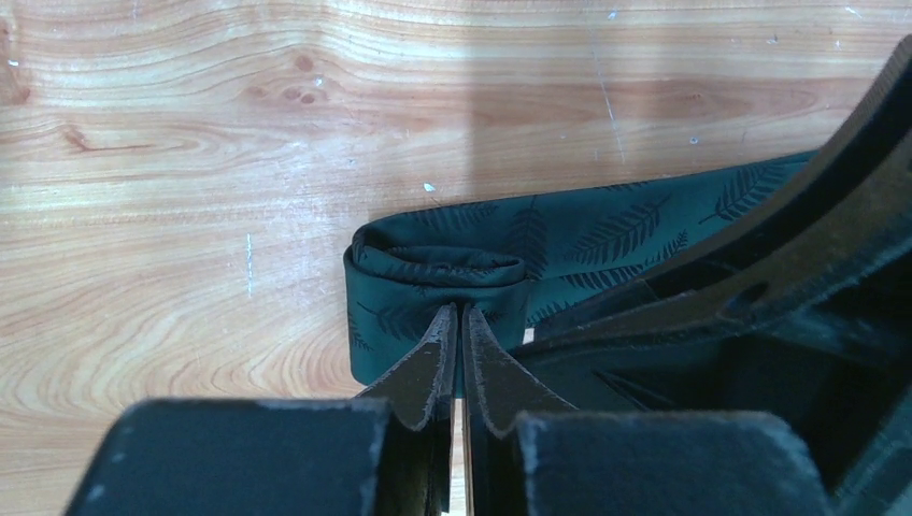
lateral move to align with the teal fern-printed fabric necktie (centimetres; positive means left): -2.2
the teal fern-printed fabric necktie depth along approach from the gripper tips (centimetres): 3.0
